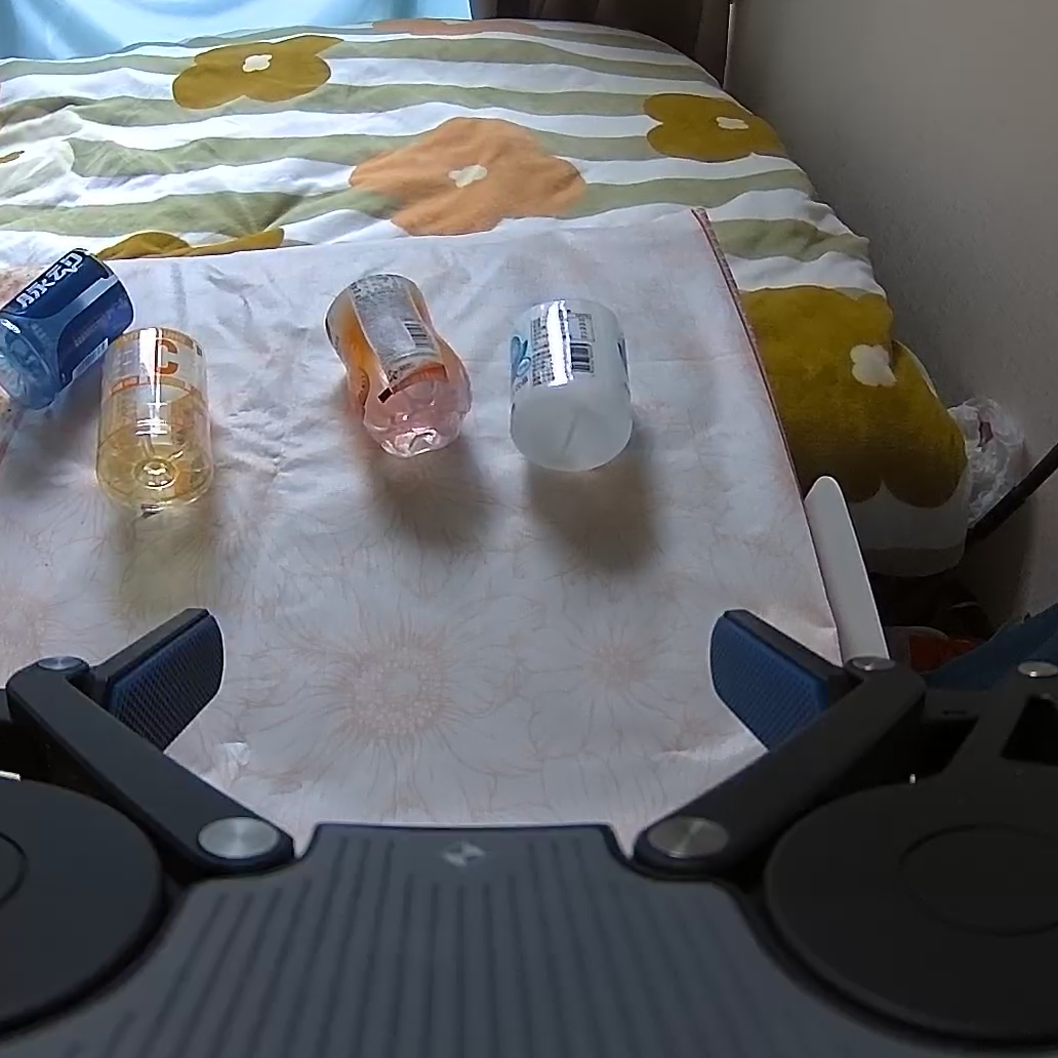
**Question:** Looking from the camera, should the label 'the blue cup at x=55, y=328 is on the right of the white cup at x=572, y=400' be rejected?
**Answer:** yes

**Question:** If the arm adds an item to the right end of the row formed by the yellow cup at x=156, y=431 and the orange cup at x=400, y=364, which one does it go next to, the orange cup at x=400, y=364 or the yellow cup at x=156, y=431?
**Answer:** the orange cup

**Question:** Setting something down next to the orange cup at x=400, y=364 but not between the orange cup at x=400, y=364 and the white cup at x=572, y=400, which side of the orange cup at x=400, y=364 should it go, left or right?
**Answer:** left

**Question:** Suppose I mirror this picture across its vertical axis. Would the blue cup at x=55, y=328 then appear on the left or right?
**Answer:** right

